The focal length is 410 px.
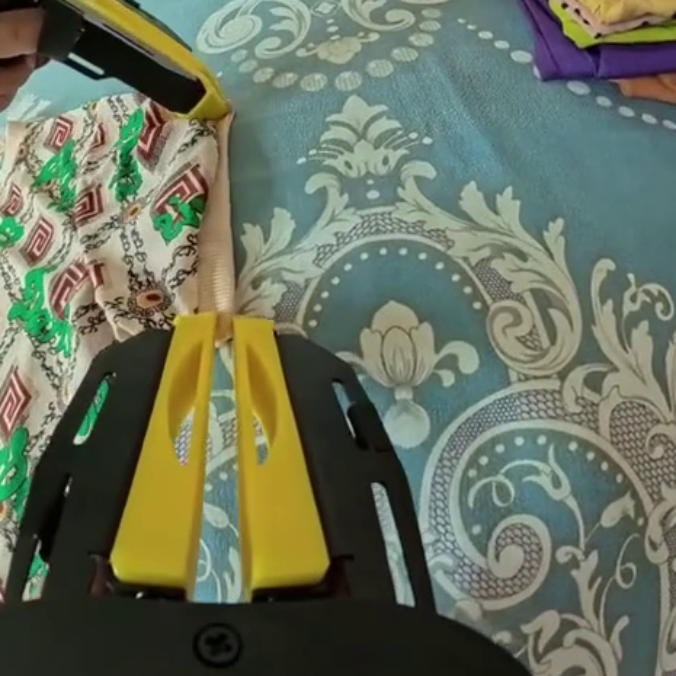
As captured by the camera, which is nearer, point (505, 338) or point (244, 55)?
point (505, 338)

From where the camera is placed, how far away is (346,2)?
0.995ft

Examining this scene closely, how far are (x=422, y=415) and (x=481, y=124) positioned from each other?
0.176 meters

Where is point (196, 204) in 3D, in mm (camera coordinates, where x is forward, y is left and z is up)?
(224, 81, 81)

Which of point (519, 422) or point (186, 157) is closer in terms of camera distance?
point (519, 422)

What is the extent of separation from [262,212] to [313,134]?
68mm

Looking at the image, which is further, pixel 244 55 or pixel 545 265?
pixel 244 55

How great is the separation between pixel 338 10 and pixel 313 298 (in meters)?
0.288

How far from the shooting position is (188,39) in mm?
329

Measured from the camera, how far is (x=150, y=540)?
0.057 meters

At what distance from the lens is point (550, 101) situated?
22.7 centimetres

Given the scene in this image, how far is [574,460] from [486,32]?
0.295 m

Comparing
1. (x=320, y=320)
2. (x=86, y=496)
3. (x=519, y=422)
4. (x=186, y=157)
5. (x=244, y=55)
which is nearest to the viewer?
(x=86, y=496)

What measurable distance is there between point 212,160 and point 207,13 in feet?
0.871

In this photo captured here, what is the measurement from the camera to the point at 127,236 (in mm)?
237

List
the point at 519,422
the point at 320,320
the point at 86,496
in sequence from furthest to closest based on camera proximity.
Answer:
the point at 320,320 > the point at 519,422 > the point at 86,496

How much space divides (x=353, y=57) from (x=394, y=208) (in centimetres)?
15.2

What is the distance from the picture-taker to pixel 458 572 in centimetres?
15.1

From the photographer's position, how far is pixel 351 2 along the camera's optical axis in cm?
30.2

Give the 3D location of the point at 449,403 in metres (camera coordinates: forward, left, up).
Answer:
(0.177, -0.050, -0.028)

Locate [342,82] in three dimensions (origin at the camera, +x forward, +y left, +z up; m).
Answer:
(0.261, -0.012, 0.180)

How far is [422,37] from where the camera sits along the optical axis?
10.52 inches

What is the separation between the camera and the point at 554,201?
20.2 centimetres
